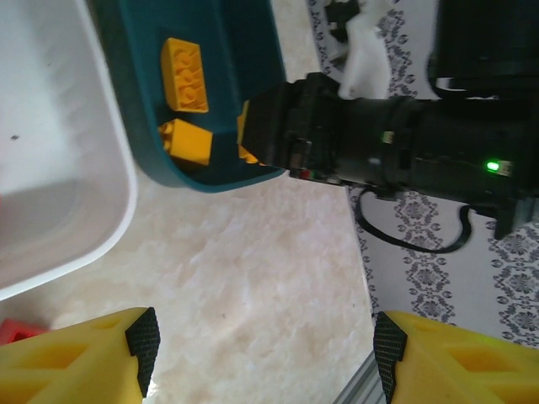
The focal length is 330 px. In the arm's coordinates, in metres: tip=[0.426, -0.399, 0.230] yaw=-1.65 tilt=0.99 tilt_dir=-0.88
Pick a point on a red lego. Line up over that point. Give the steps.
Red lego: at (13, 332)
Going straight down, the gripper lands at: (48, 285)
Gap right in the image ~ -0.024 m
Gap up in the image ~ -0.022 m
Image right, in the arm's axes = (cos(yaw), sin(yaw)) = (cos(-1.65), sin(-1.65)) = (-0.079, -0.997)
Image up, in the arm's axes = (-sin(yaw), cos(yaw)) = (0.997, -0.079)
Move = gap right * image right + gap up * image up = -0.024 * (-0.079, -0.997) + (-0.022) * (0.997, -0.079) = (-0.020, 0.026) m
Goal = tip + move = (0.426, -0.399) + (-0.020, 0.026) = (0.406, -0.373) m
Distance to move = sqrt((-0.020)**2 + 0.026**2) = 0.033 m
Lined up to begin with (within 0.02 m)? 0.033 >= 0.02, so no
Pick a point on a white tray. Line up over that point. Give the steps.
White tray: at (68, 183)
Going straight down, the gripper lands at: (48, 285)
Gap right in the image ~ 0.004 m
Gap up in the image ~ 0.075 m
Image right, in the arm's axes = (cos(yaw), sin(yaw)) = (cos(-1.65), sin(-1.65)) = (-0.079, -0.997)
Image up, in the arm's axes = (-sin(yaw), cos(yaw)) = (0.997, -0.079)
Move = gap right * image right + gap up * image up = 0.004 * (-0.079, -0.997) + 0.075 * (0.997, -0.079) = (0.074, -0.010) m
Goal = tip + move = (0.426, -0.399) + (0.074, -0.010) = (0.500, -0.409) m
Distance to move = sqrt(0.074**2 + (-0.010)**2) = 0.075 m
Lined up to begin with (within 0.02 m)? 0.075 >= 0.02, so no
